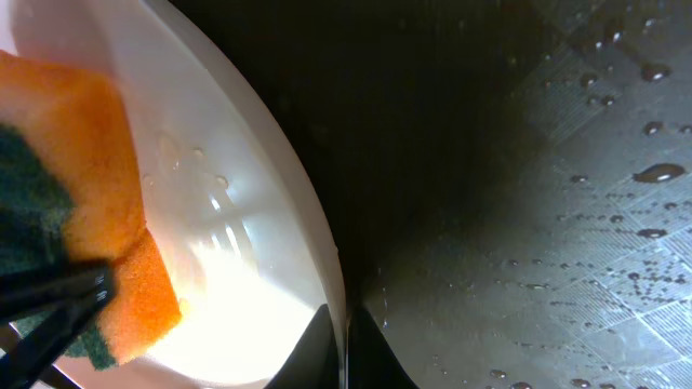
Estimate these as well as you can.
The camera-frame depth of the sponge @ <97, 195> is 0.099 meters.
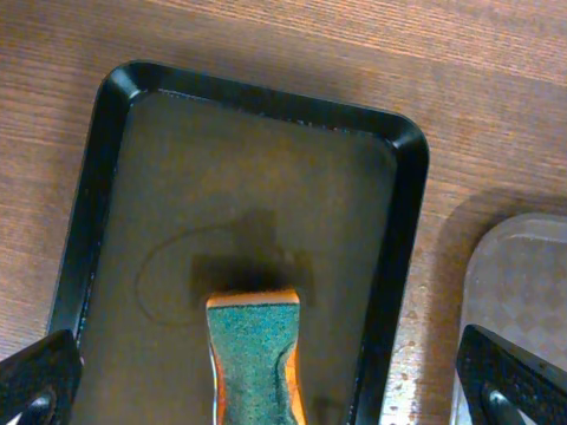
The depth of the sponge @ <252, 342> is 0.198 meters.
